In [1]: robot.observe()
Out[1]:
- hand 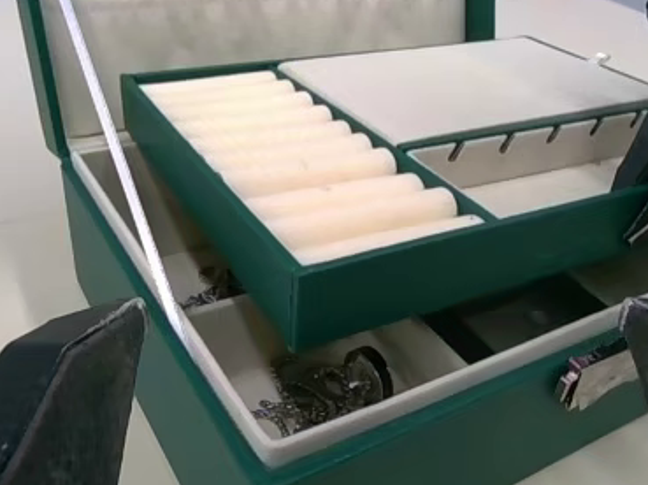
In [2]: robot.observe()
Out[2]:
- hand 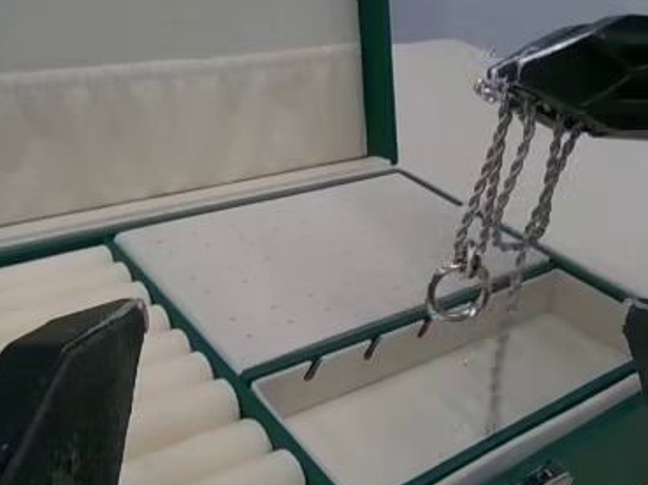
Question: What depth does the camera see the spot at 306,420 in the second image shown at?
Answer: I'd estimate 20.0 cm.

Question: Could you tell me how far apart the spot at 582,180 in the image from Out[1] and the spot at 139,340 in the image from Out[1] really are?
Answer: Around 20.5 cm, point to point.

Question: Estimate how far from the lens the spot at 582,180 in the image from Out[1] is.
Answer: Close to 25.8 cm.

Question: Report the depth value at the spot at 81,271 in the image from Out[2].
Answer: Somewhere near 22.9 cm.

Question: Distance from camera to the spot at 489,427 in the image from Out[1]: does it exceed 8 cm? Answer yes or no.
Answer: Yes.

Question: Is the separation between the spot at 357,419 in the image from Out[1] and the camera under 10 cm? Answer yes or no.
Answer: No.

